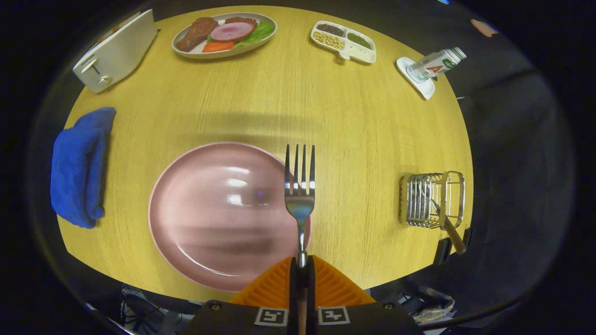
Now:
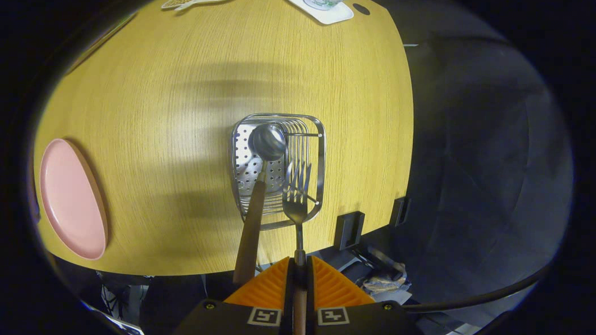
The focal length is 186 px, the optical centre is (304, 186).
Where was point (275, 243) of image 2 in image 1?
[409, 260]
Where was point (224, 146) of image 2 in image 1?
[398, 188]
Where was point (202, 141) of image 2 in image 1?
[387, 183]
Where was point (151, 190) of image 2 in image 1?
[350, 215]
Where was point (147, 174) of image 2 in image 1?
[349, 201]
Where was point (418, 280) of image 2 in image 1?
[465, 306]
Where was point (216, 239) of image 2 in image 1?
[380, 257]
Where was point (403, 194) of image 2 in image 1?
[468, 226]
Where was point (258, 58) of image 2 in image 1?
[407, 128]
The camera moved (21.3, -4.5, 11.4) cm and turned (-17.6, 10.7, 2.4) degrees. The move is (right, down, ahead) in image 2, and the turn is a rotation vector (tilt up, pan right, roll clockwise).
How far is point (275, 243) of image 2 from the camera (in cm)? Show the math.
Same point in image 1: (409, 260)
Lens distortion: too large to triangulate
Depth by eye: about 29.5 cm
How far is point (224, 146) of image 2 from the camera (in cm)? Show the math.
Same point in image 1: (398, 188)
Lens distortion: too large to triangulate
Depth by eye: about 21.5 cm
